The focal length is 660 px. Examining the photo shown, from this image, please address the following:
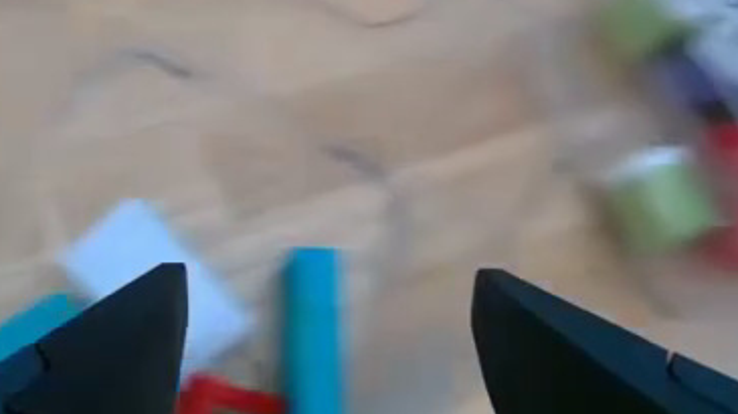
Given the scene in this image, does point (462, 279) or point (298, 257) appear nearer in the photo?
point (298, 257)

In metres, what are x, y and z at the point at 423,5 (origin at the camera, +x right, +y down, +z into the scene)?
(0.024, -0.095, 0.310)

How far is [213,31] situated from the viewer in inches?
10.88

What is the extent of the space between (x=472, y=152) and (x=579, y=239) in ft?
0.19

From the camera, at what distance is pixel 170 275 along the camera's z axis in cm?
9.7

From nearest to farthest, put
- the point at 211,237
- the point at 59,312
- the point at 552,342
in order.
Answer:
the point at 552,342 → the point at 59,312 → the point at 211,237

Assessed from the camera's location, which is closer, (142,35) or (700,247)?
(142,35)

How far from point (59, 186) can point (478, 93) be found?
18.5 cm

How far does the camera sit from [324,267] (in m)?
0.24

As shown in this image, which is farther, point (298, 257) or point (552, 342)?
point (298, 257)

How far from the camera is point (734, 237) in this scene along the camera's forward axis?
294 mm

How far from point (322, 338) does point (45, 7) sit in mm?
180

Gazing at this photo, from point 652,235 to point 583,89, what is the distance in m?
0.08

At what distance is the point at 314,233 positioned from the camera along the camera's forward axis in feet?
0.86

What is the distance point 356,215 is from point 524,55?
11.6 centimetres

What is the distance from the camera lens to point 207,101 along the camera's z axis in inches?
10.48

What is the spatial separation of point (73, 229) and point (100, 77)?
65 mm

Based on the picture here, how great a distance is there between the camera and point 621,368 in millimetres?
76

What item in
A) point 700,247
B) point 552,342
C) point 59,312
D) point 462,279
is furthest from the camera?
point 700,247

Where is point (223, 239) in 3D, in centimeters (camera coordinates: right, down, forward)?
(-5.7, 1.3, 25.2)

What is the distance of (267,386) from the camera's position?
0.791ft

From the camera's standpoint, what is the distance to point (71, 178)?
24.1cm

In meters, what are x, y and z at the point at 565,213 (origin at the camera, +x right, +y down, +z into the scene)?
(0.082, 0.002, 0.298)
